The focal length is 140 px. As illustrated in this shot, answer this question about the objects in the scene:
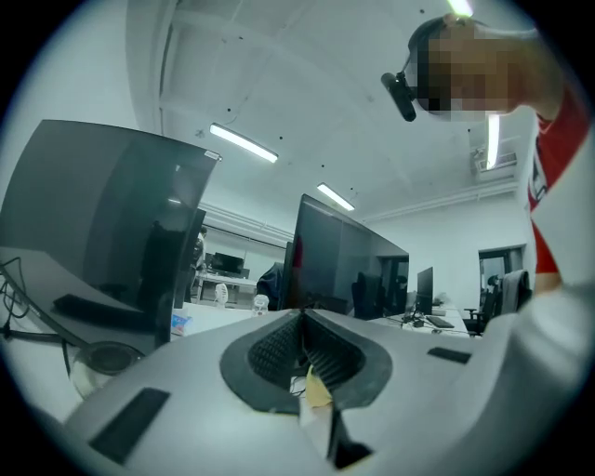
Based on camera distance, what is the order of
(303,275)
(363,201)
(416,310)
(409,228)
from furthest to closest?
(363,201), (409,228), (416,310), (303,275)

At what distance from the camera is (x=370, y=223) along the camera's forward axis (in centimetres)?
386.3

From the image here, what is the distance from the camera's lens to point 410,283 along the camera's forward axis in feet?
8.56

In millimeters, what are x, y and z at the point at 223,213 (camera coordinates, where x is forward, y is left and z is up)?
(2829, 1658, 540)

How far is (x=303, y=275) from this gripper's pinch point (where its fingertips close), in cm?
15.2

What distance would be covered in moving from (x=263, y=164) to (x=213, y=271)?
2705 millimetres

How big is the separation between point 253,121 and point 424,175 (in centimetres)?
378.0

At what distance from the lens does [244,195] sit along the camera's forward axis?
3.34 metres

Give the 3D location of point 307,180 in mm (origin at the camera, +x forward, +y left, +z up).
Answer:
(3425, -201, 1462)

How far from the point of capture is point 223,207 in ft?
8.91

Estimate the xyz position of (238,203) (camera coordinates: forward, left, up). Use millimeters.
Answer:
(3265, 1510, 867)

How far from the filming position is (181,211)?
0.16 metres

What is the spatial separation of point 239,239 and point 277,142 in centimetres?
247.4

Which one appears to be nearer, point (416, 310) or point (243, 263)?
point (416, 310)

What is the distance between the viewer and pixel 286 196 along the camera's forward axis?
4047 millimetres

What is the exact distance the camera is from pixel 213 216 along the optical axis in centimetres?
299.9

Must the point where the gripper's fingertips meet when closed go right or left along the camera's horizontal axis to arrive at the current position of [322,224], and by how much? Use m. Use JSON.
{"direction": "right", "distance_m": 0.040}

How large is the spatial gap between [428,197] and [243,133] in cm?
461.5

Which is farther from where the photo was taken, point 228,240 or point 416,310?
point 228,240

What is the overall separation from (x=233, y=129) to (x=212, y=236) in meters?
2.47

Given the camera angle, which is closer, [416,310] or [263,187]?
[416,310]

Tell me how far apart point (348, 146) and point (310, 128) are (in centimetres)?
80.6

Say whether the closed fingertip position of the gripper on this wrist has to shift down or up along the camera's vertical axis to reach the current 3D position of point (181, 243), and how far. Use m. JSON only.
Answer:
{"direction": "up", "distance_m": 0.047}

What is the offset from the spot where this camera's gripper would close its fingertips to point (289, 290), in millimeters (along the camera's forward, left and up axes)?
(135, 26, -42)

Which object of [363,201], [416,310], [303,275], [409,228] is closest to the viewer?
[303,275]

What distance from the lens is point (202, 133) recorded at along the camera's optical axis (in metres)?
2.18

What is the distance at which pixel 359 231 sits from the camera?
371mm
